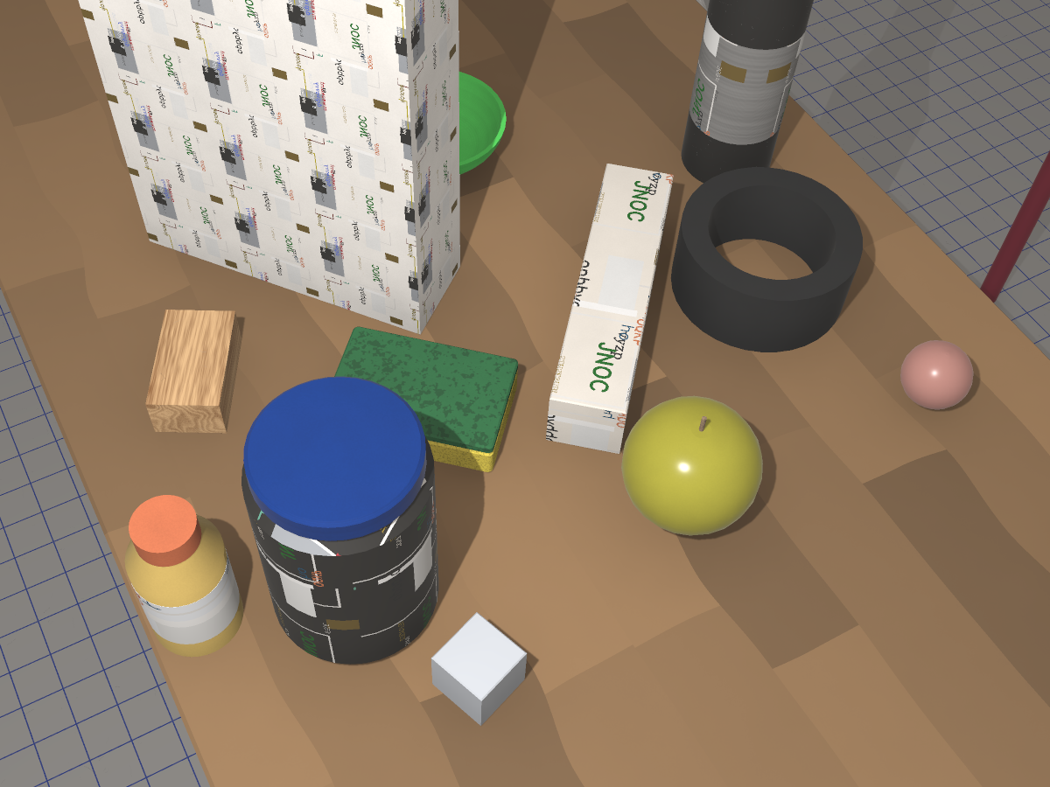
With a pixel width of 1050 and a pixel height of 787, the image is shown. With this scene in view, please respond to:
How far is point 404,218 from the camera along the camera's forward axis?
0.680m

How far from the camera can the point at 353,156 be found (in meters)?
0.658

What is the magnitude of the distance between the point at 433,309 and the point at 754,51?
24.3 centimetres

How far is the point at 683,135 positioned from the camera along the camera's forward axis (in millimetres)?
868

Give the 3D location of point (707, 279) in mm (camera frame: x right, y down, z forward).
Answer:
(105, -66, 735)

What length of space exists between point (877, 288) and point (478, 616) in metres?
0.347

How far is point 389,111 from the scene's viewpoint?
0.622 metres

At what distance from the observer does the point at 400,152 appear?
64.2cm

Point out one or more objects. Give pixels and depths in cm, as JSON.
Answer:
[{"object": "block", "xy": [194, 372], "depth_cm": 70.4}]

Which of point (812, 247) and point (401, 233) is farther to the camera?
point (812, 247)

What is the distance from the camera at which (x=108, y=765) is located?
1.426m

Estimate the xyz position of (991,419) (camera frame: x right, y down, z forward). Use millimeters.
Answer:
(271, 15, 738)

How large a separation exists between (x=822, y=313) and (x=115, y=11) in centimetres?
42.1

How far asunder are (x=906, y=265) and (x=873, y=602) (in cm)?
24.4

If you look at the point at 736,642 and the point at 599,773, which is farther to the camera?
the point at 736,642

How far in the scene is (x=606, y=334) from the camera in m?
0.712

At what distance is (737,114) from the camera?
2.584 ft
